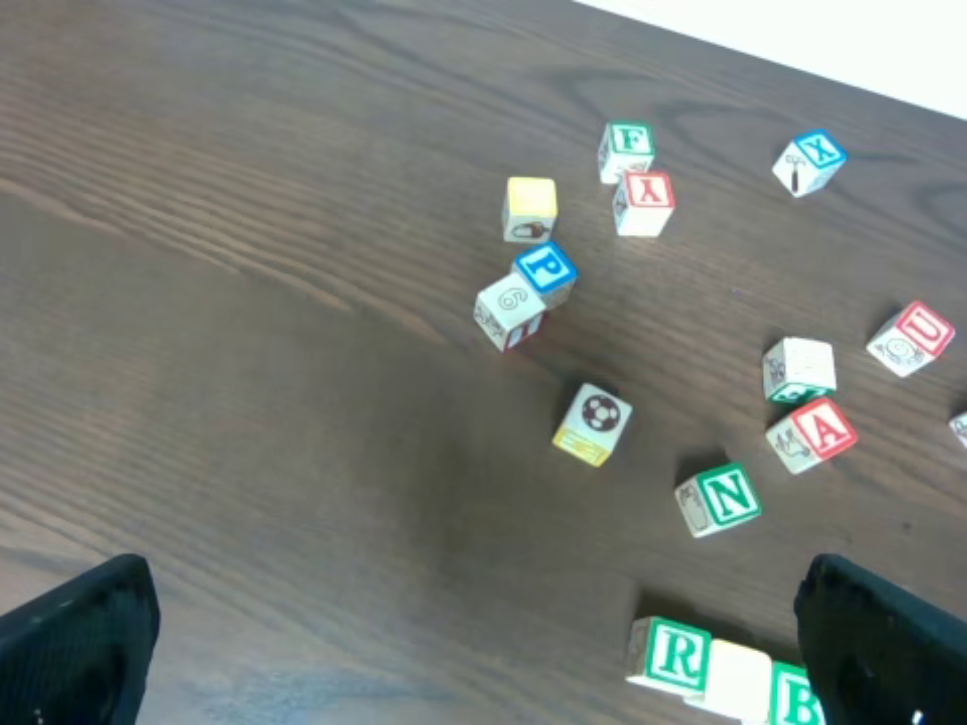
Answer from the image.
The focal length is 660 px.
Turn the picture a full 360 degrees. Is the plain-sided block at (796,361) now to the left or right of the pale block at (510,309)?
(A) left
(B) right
(B)
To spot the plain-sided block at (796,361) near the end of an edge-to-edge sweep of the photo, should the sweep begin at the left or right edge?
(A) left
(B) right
(A)
